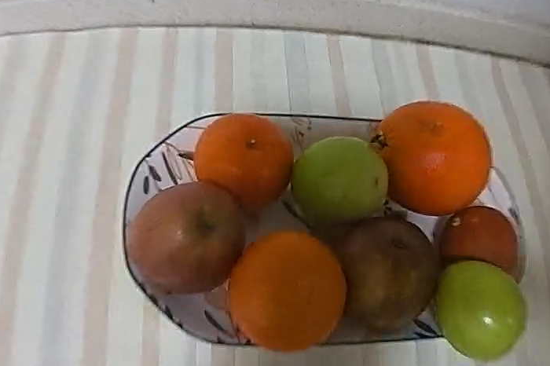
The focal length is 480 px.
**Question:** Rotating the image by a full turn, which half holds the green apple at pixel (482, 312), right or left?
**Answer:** right

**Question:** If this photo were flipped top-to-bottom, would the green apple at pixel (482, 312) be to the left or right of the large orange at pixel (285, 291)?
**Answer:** right

